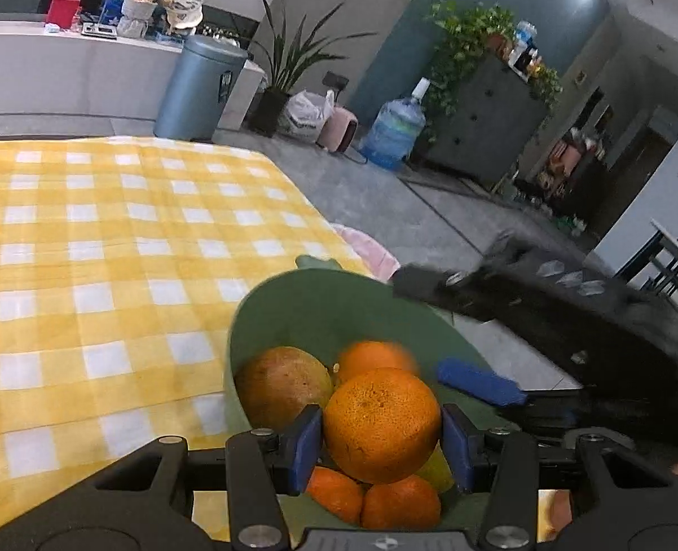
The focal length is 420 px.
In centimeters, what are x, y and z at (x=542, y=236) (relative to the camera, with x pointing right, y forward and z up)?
(171.0, 329.4, 36.4)

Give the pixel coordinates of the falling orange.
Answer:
(375, 358)

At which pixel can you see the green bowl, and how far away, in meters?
(294, 304), 0.248 meters

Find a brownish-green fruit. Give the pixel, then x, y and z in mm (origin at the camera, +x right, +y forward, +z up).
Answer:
(282, 386), at (-30, 217, -58)

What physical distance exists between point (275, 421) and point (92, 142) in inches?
15.76

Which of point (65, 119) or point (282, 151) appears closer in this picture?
point (65, 119)

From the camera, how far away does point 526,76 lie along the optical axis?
2780 millimetres

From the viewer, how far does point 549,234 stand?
3.591 meters

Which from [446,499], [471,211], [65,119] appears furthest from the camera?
[471,211]

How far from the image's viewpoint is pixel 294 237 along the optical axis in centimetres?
44.6

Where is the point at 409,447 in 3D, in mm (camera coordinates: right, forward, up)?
(21, 122, -53)

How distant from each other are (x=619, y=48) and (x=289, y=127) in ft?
12.363

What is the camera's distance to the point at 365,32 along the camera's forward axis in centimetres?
200.6

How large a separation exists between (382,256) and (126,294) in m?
0.726

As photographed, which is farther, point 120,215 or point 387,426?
point 120,215

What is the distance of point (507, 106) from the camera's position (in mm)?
2676

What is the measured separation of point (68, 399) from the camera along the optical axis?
7.69 inches

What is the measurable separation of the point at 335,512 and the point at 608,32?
14.867 ft

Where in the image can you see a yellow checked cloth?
(74,276)

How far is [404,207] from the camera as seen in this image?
1998mm

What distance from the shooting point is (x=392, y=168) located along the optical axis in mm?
2393
